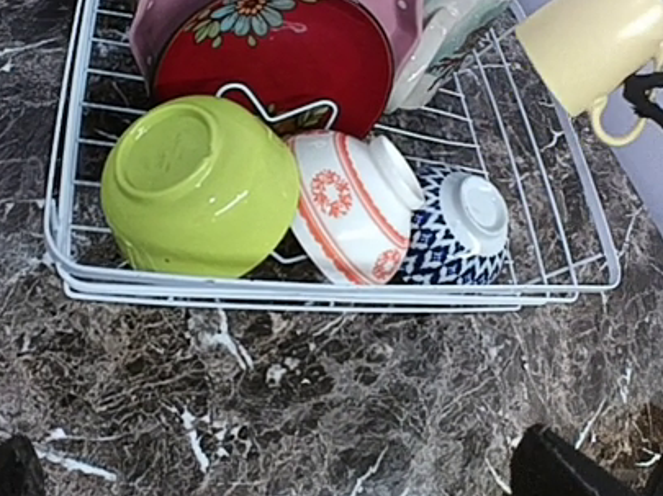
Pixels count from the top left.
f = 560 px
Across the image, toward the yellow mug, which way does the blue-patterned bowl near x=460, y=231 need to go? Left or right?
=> right
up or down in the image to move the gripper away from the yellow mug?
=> down
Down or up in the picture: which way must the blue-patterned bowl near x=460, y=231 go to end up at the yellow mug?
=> up
